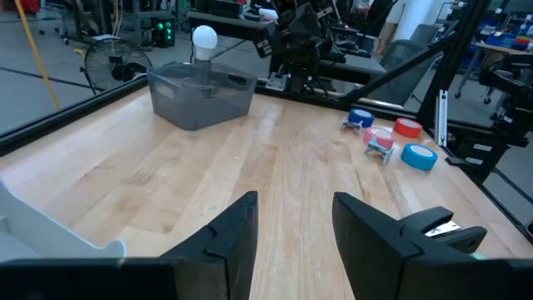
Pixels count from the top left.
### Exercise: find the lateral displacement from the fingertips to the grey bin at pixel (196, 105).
The side offset from the fingertips to the grey bin at pixel (196, 105) works out to 13.8 cm left.

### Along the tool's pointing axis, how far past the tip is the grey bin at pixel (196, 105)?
The forward offset of the grey bin at pixel (196, 105) from the gripper's fingertips along the gripper's axis is 37.9 cm.

